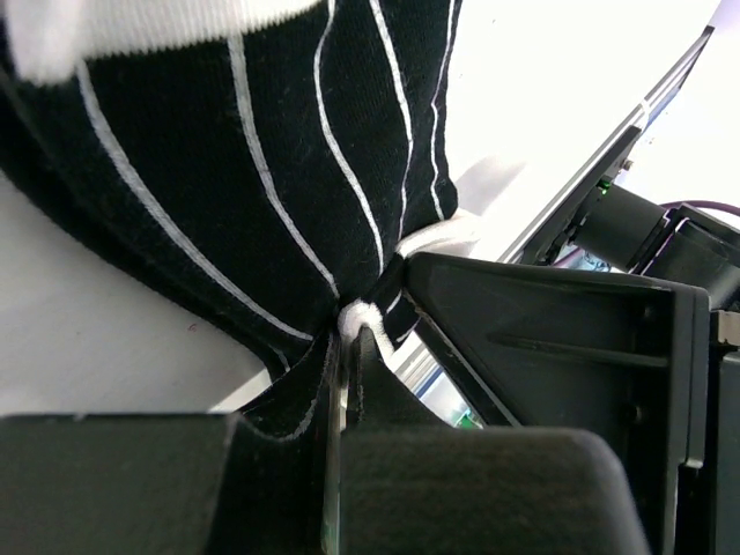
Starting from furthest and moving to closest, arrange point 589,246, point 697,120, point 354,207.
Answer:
point 697,120, point 589,246, point 354,207

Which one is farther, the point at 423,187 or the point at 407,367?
the point at 407,367

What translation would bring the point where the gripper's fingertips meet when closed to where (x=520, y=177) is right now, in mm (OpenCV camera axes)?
(88, -73, 93)

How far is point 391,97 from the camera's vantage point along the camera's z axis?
0.10 m

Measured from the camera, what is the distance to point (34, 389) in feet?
0.26

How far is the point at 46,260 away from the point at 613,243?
1.335ft

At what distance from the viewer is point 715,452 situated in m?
0.12

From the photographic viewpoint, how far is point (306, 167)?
0.09 metres

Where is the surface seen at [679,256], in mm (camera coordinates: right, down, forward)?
(240, -19, 345)

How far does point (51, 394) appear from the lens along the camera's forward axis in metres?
0.08

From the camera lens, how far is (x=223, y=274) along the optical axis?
0.303 ft

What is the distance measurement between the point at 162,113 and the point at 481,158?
0.14 m

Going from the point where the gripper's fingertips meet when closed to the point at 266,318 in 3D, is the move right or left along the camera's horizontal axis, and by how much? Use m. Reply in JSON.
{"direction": "left", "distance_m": 0.019}

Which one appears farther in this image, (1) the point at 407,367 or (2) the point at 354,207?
(1) the point at 407,367

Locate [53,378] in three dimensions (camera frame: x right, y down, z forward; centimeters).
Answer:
(-5.7, 1.8, 8.0)

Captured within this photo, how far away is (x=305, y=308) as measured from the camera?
0.398 ft

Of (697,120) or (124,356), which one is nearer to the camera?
(124,356)

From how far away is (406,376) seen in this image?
0.28 meters

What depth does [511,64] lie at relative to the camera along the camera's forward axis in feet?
0.50

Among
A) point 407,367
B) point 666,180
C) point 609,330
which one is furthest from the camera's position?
point 666,180

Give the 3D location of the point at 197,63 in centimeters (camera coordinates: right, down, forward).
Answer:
(-2.4, -3.1, 6.4)

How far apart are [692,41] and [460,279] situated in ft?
1.54

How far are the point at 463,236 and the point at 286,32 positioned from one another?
10.3cm

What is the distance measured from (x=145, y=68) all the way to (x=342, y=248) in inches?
2.62

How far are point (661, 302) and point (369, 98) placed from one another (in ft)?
0.34

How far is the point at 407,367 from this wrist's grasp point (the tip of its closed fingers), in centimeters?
13.7

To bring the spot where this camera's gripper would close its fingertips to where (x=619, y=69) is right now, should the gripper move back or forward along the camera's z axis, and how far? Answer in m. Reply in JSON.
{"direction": "forward", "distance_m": 0.128}
